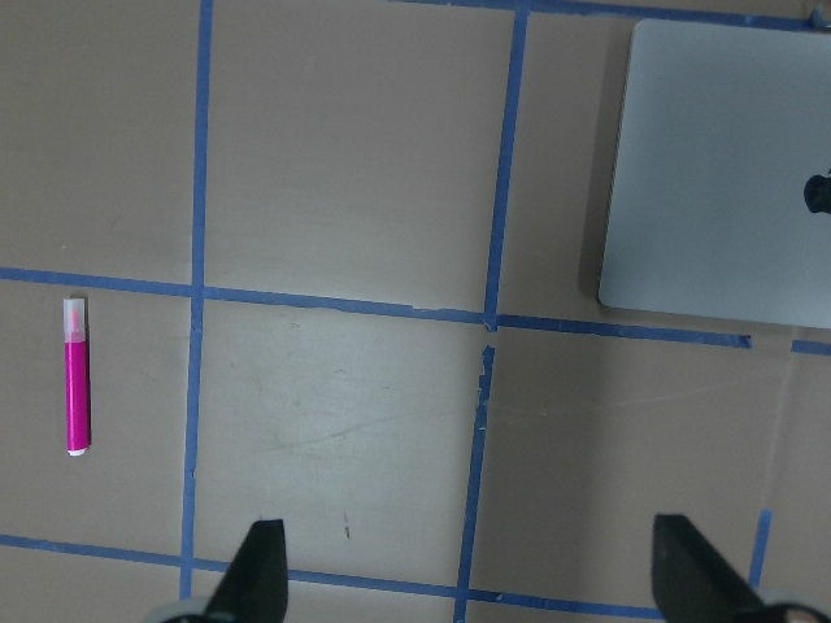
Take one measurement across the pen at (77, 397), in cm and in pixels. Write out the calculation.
True span ≈ 13.4 cm
Endpoints: (74, 297), (79, 454)
Span in the image = √((79 - 74)² + (454 - 297)²) = 157 px
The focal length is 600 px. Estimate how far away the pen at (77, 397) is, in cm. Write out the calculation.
Depth = focal length · true span / span in the image = 600 · 13.4 / 157 = 51.2 cm
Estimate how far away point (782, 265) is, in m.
0.459
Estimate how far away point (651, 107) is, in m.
0.452
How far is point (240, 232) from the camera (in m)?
0.486
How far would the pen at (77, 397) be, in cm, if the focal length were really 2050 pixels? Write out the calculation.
Depth = focal length · true span / span in the image = 2050 · 13.4 / 157 = 175.0 cm
